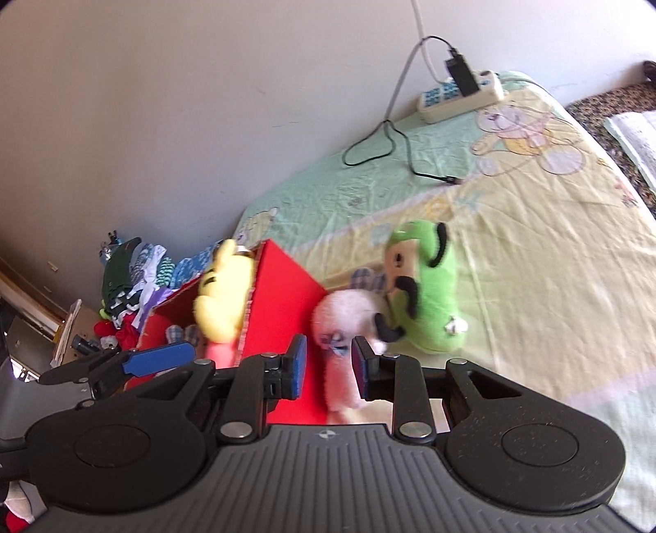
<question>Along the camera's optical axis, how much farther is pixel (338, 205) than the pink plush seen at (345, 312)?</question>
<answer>25 centimetres</answer>
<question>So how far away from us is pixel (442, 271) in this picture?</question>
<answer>25 centimetres</answer>
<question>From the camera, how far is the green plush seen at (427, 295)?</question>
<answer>25 centimetres</answer>
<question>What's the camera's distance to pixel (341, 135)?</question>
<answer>64 centimetres</answer>
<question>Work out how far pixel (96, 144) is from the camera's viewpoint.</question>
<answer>68 centimetres</answer>
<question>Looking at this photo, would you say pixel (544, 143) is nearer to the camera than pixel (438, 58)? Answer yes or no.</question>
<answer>yes</answer>
